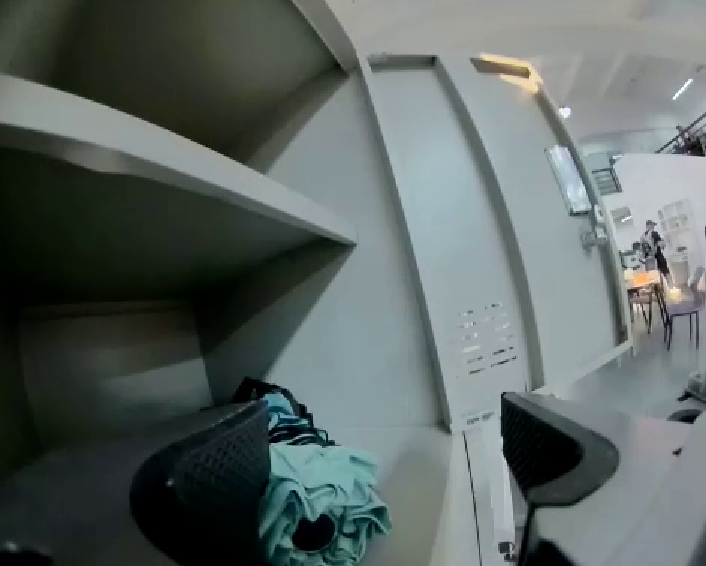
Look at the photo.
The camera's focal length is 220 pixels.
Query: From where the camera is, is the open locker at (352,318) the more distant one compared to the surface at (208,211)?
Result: yes
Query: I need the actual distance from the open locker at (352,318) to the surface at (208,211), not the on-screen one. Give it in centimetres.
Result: 15.1
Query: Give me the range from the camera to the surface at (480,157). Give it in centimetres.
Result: 19.9
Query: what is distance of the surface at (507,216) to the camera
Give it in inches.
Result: 7.5
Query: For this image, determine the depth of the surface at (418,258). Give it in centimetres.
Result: 19.5
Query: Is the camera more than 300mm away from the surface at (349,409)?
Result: no
